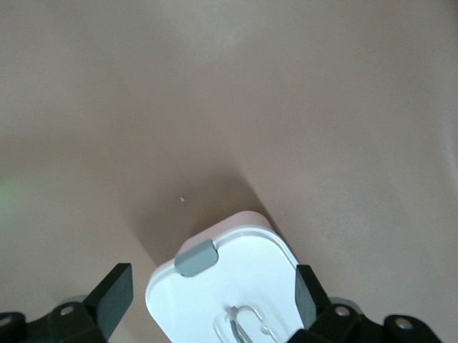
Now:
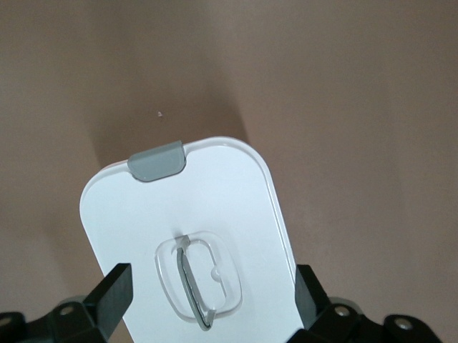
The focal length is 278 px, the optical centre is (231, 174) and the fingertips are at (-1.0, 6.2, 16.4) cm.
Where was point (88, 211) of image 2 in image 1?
[155, 308]
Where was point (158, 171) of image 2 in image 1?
[199, 267]
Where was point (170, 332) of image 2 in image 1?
out of view
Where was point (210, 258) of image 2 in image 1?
[256, 318]
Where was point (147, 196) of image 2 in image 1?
[196, 286]
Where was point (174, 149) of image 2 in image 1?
[207, 249]
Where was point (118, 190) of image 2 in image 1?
[173, 288]
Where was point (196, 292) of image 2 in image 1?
out of view
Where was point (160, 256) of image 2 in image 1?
[217, 325]
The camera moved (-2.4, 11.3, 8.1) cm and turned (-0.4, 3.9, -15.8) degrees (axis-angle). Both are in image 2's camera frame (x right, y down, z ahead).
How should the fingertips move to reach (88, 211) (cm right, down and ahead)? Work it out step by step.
Match in image 1: (155, 308)
Lens distortion: small
Corrected for the turn = (155, 308) rotated by (0.4, -3.9, 15.8) degrees = (100, 280)
Disparity in y = 280 - 211 = 69 px
Pixels from centre = 280 - 174 = 106 px
Depth = (focal length * move down - pixels from centre * move ahead) / disparity = (278 * 11.3 - 106 * 8.1) / 69 = (3141.4 - 858.6) / 69 = 2282.8 / 69 = 33.1 cm
Right of the camera ~ -17.2 cm
Down from the camera ~ 4.5 cm
From the fingertips = (right, down, depth) - fingertips = (-17.2, 4.5, 33.1) - (-1.0, 6.2, 16.4) = (-16.2, -1.7, 16.7) cm
Would closing now pinch that exact spot? no
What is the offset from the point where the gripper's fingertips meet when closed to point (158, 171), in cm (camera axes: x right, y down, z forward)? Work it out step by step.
Match in image 1: (199, 267)
Lens distortion: small
Corrected for the turn = (199, 267) rotated by (0.4, -3.9, 15.8) degrees = (156, 251)
Disparity in y = 251 - 171 = 80 px
Pixels from centre = 251 - 174 = 77 px
Depth = (focal length * move down - pixels from centre * move ahead) / disparity = (278 * 11.3 - 77 * 8.1) / 80 = (3141.4 - 623.7) / 80 = 2517.7 / 80 = 31.5 cm
Right of the camera = (x - centre x) * depth / focal length = (158 - 231) * 31.5 / 278 = -8.3 cm
Down from the camera = (y - centre y) * depth / focal length = (171 - 174) * 31.5 / 278 = -0.3 cm
From the fingertips = (right, down, depth) - fingertips = (-8.3, -0.3, 31.5) - (-1.0, 6.2, 16.4) = (-7.3, -6.5, 15.1) cm
Would closing now pinch that exact spot? no
